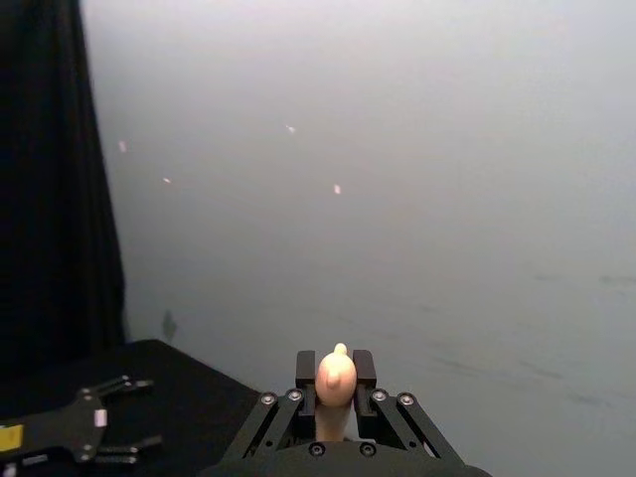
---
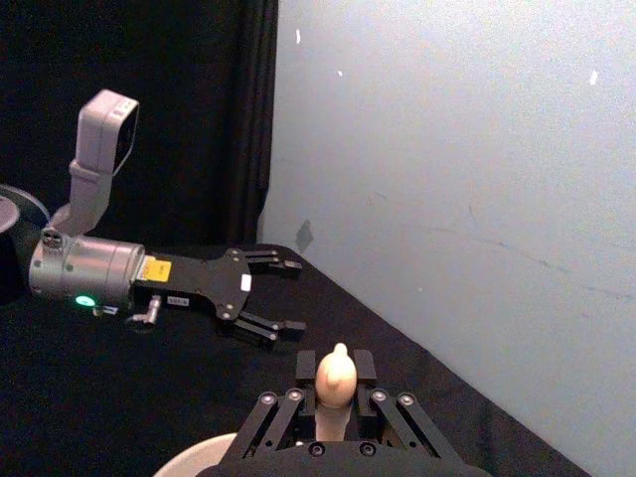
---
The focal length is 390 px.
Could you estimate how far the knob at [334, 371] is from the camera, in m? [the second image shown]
0.141 metres
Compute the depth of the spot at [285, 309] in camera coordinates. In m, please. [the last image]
0.604 metres
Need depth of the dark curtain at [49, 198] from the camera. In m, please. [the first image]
0.909 metres
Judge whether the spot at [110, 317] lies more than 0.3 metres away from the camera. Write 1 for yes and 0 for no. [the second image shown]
1
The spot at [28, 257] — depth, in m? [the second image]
0.301 metres
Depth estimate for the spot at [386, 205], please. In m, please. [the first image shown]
0.475 metres
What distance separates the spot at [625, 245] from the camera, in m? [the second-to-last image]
0.329 metres
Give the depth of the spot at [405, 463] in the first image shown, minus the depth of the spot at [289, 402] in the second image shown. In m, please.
-0.034 metres
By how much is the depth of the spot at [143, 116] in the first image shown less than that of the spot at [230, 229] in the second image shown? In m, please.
0.164 metres
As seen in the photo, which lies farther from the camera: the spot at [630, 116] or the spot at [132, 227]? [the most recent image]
The spot at [132, 227]
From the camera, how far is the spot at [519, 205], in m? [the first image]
0.379 metres
